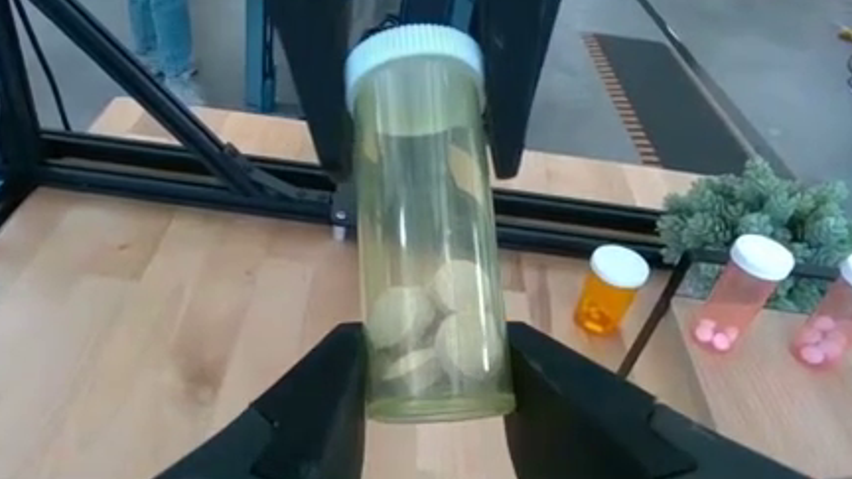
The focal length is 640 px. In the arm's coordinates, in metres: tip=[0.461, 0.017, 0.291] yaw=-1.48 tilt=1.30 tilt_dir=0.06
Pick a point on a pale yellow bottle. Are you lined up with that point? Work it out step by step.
Pale yellow bottle: pixel (438, 373)
Spot straight below the gripper: (446, 349)
Error right in the image ~ -0.003 m
Error up in the image ~ -0.014 m
Image right, in the arm's axes = (cos(yaw), sin(yaw)) = (cos(-1.48), sin(-1.48)) = (0.091, -0.996)
Image up, in the arm's axes = (-sin(yaw), cos(yaw)) = (0.996, 0.091)
Move = error right * image right + error up * image up = -0.003 * (0.091, -0.996) + (-0.014) * (0.996, 0.091) = (-0.014, 0.002) m
New position = tip + move = (0.461, 0.017) + (-0.014, 0.002) = (0.447, 0.019) m
Distance to move = sqrt((-0.014)**2 + 0.002**2) = 0.014 m
Lined up (within 0.02 m)? 0.014 < 0.02, so yes
